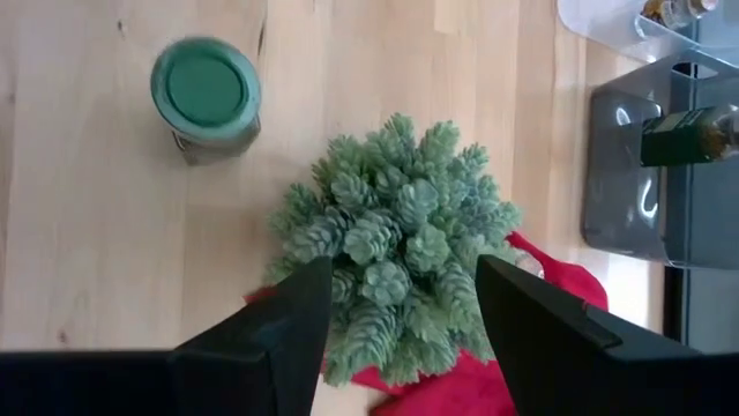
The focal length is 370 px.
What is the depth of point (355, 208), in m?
0.18
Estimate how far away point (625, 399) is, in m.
0.05
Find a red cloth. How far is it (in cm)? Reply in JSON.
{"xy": [468, 392], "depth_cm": 31.7}
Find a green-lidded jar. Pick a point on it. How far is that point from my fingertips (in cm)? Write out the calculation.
Where the fingertips would meet: pixel (404, 273), depth ≈ 10.9 cm
Green-lidded jar: pixel (206, 91), depth ≈ 16.0 cm
Ahead = object depth - fingertip depth = 16.0 - 10.9 = 5.1 cm
Right of the fingertips ≈ -8.0 cm
Down from the fingertips ≈ -6.9 cm
Distance = √(ahead² + right² + down²) = √(5.1² + (-8.0)² + (-6.9)²) = 11.7 cm
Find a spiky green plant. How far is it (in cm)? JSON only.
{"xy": [407, 214], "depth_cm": 17.0}
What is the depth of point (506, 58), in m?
0.36
